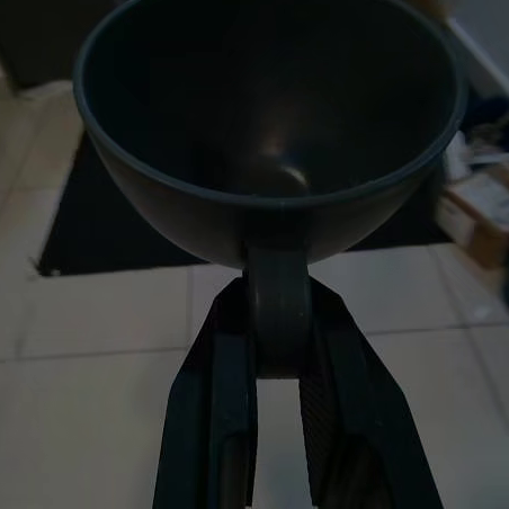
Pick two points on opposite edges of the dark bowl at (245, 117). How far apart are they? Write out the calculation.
Actual span ≈ 8.2 cm
Opposite edges: (87, 128), (463, 104)
Span in pixels = √((463 - 87)² + (128 - 104)²) = 377 px
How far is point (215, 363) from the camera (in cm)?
7.2
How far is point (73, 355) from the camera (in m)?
0.900
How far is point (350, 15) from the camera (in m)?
0.132
